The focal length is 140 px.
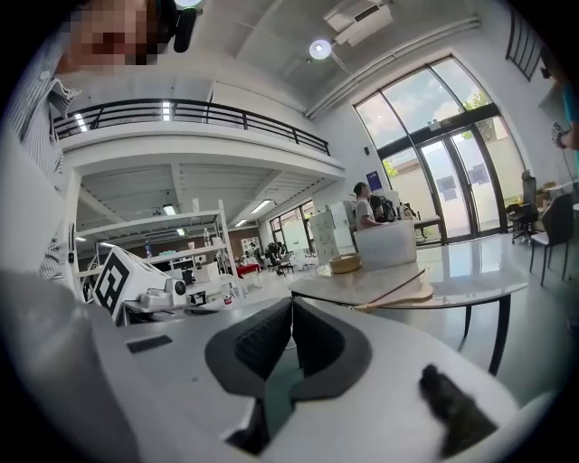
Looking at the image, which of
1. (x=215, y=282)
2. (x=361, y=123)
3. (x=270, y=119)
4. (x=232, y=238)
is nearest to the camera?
(x=215, y=282)

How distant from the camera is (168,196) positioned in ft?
8.20

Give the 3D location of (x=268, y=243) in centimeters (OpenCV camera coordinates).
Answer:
(-99.8, 48.8, 568.9)

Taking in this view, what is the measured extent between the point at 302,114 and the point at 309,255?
513.4 cm

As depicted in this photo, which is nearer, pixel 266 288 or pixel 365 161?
pixel 365 161

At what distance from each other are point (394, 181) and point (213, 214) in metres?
4.04

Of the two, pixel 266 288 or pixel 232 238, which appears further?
pixel 232 238

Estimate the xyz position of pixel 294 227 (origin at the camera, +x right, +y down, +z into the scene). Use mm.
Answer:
(100, -191, 5569)

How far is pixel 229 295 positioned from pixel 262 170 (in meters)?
2.56

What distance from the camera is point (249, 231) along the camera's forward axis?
572.0 centimetres

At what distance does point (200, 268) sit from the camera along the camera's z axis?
5.117 ft

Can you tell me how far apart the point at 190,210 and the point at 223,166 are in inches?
92.00

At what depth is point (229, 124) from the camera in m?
2.10

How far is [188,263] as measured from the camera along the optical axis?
5.49 m

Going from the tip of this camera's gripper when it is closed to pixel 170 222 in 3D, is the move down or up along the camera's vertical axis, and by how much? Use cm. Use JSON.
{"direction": "up", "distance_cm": 17.8}

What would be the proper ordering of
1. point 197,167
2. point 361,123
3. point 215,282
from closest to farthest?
point 215,282 → point 197,167 → point 361,123

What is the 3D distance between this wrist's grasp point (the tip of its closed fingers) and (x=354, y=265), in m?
0.84

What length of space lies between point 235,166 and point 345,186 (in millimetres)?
2965

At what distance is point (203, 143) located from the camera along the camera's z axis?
1489 millimetres

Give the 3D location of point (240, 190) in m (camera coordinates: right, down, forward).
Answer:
(-1.408, -1.137, 3.512)

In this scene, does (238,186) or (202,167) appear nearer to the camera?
(202,167)

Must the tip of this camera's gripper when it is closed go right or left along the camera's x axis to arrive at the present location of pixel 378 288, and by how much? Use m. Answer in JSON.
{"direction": "right", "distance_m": 0.379}

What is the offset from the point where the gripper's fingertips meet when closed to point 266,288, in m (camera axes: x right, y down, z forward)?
(-0.805, 1.723, 4.032)

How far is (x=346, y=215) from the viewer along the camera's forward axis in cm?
344.3

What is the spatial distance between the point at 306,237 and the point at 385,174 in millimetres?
3414

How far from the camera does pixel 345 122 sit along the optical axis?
329.6 cm

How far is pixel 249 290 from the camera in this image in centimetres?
419.7
